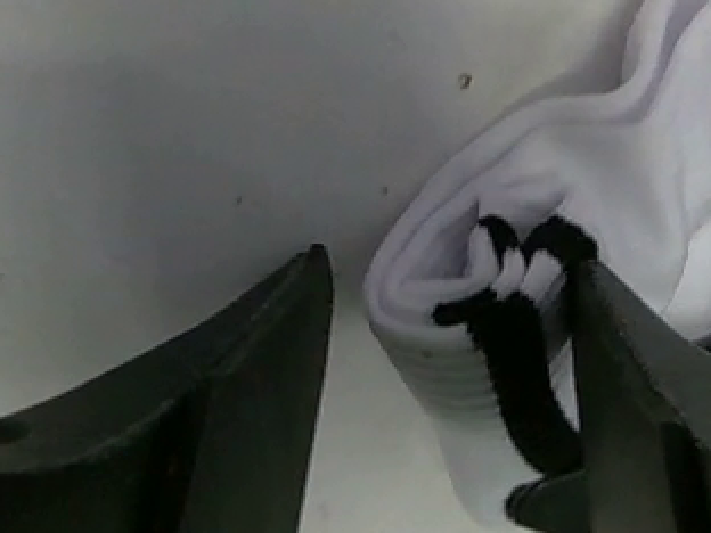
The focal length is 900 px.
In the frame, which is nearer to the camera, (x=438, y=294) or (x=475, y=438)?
(x=438, y=294)

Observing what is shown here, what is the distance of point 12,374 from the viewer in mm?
143

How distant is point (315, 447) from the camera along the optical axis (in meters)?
0.18

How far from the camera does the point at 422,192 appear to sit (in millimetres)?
156

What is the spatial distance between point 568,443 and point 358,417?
4.2cm

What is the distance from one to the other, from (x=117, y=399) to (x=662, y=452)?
2.01 inches

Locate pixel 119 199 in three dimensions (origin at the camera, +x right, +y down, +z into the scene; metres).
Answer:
(-0.033, -0.010, 0.133)

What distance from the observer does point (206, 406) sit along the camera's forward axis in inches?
3.55

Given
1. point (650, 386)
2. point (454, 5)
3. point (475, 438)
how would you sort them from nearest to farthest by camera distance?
point (650, 386), point (454, 5), point (475, 438)

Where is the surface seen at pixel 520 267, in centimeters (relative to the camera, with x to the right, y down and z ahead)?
(2.7, 0.0, 14.6)

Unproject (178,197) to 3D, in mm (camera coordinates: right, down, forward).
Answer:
(-26, -11, 137)

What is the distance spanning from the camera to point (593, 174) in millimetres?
155

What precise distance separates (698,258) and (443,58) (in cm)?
8.3

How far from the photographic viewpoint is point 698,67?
0.16 m

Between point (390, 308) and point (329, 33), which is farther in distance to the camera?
point (390, 308)

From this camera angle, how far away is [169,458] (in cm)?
8.1

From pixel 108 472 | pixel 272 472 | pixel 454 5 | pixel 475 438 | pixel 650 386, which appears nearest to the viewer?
pixel 108 472

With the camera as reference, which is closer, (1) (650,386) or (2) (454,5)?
(1) (650,386)

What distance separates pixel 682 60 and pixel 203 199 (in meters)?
0.09

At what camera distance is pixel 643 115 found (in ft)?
0.52

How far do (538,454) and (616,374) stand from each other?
3.00 inches

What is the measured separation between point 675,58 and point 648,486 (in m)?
0.10

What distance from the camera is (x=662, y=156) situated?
159 mm
